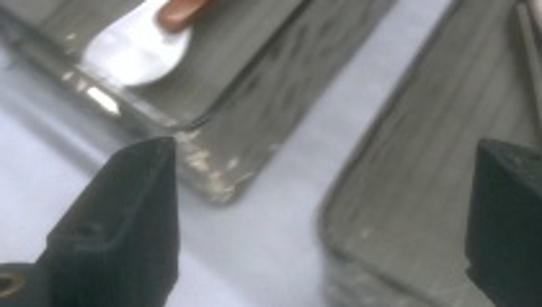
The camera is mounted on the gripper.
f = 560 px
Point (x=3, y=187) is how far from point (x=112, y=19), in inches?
4.0 inches
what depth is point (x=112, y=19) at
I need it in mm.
294 millimeters
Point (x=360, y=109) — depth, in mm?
261 millimeters
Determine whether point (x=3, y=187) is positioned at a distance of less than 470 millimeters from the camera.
yes
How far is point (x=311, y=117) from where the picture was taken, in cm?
26.1 centimeters
